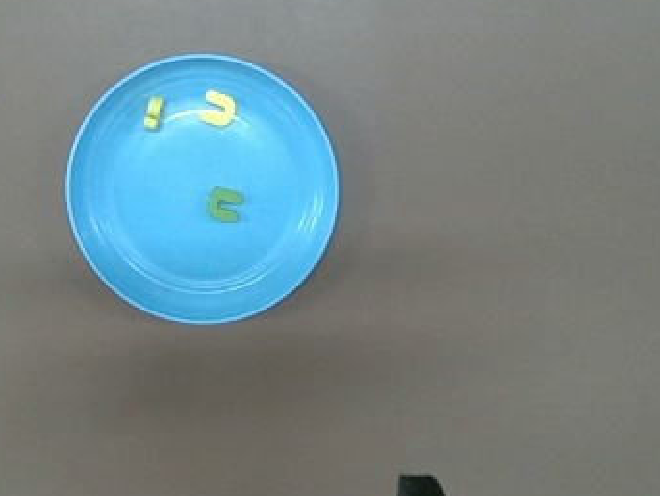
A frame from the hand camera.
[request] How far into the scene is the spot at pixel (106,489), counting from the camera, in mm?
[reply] 602 mm
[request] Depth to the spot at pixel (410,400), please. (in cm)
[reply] 61.1 cm
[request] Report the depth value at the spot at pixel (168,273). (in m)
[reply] 0.559 m
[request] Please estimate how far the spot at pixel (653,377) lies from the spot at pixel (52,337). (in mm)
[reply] 473 mm
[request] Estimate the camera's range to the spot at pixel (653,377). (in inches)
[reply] 24.7 in
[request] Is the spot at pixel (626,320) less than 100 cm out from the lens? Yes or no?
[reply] yes
